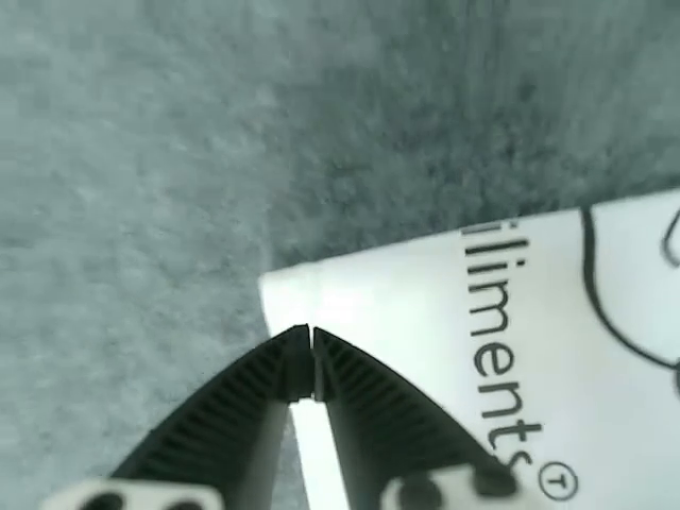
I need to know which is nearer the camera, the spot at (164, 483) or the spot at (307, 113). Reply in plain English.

The spot at (164, 483), by the look of it.

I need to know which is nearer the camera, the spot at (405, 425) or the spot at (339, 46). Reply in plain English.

The spot at (405, 425), by the look of it.

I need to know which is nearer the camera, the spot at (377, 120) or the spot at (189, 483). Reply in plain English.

The spot at (189, 483), by the look of it.

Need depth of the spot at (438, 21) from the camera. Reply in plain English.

It's 14.4 cm away.

